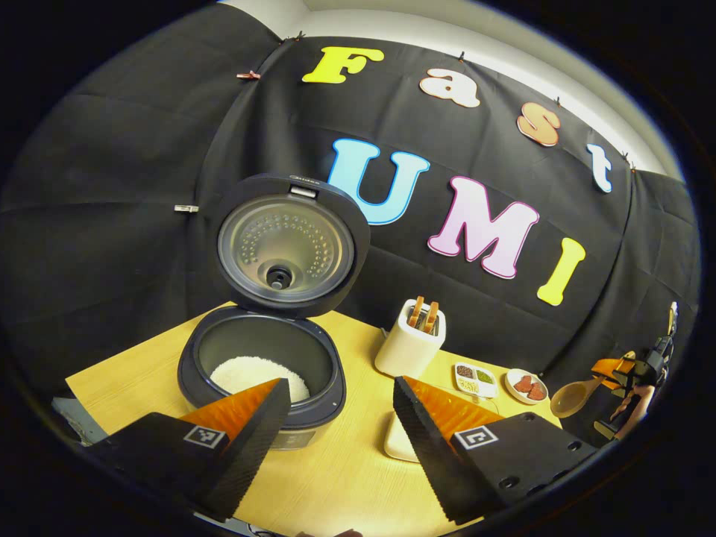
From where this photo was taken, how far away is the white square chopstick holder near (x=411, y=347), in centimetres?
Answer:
I'd estimate 49.7 centimetres.
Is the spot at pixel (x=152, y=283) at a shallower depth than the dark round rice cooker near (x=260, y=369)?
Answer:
no
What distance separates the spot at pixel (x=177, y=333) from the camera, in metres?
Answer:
Around 0.420 metres.
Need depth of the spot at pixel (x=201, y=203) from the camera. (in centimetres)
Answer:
It's roughly 75.6 centimetres from the lens.
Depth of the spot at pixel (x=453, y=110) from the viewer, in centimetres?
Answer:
Roughly 61.4 centimetres from the viewpoint.
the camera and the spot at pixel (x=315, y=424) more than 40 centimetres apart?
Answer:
no
